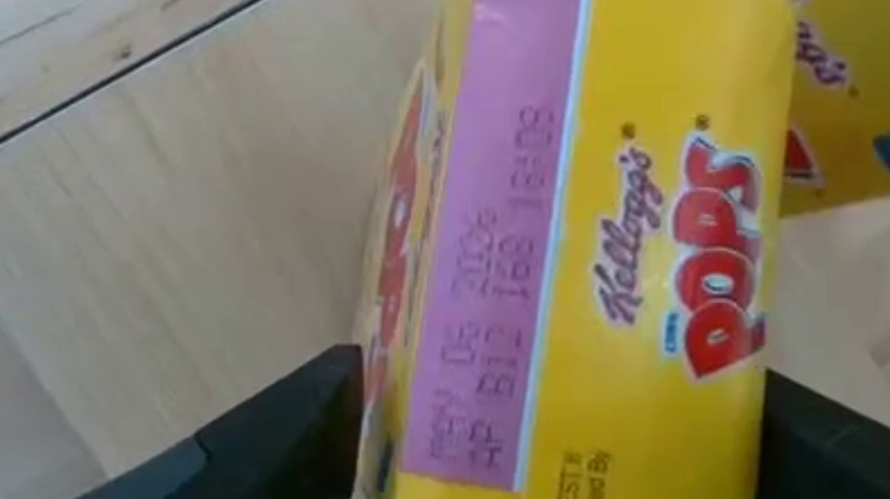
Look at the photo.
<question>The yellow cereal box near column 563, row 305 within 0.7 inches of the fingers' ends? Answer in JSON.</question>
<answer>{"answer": false}</answer>
